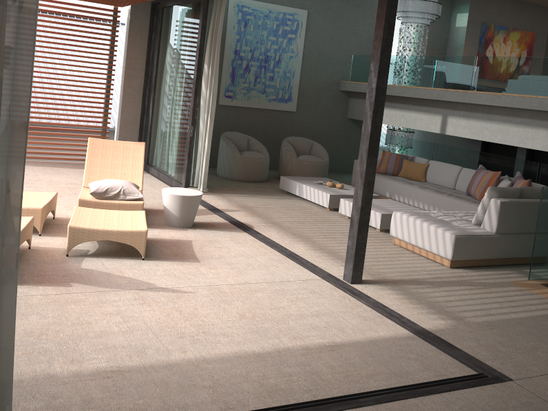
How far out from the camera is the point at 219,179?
10480mm

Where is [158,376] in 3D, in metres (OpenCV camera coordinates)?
(-0.65, 0.96, 3.55)

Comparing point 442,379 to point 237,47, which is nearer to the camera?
point 442,379

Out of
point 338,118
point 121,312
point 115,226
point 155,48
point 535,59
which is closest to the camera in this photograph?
point 121,312

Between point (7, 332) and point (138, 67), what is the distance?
8.89 m

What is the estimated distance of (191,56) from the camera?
28.7 ft

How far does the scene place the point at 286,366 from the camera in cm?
389

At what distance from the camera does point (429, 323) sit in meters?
4.90

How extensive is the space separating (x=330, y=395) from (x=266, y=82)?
893cm

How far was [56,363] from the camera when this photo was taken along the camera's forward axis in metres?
3.55

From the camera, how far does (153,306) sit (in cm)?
455

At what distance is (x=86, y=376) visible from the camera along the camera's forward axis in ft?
11.3

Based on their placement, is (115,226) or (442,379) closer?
(442,379)

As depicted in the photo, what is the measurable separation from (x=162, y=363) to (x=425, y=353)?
1.82 m

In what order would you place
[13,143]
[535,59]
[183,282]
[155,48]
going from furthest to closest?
[155,48] → [535,59] → [183,282] → [13,143]

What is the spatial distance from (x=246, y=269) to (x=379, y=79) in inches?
82.9

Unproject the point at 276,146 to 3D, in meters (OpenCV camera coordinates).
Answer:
(0.05, -1.20, 12.29)

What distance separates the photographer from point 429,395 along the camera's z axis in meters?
3.73

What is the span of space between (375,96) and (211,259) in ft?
7.12

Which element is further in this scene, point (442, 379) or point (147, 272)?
point (147, 272)

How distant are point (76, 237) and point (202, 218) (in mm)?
2302

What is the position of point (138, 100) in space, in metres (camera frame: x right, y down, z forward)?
(-2.43, -1.87, 10.72)

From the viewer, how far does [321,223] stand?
7.98 meters
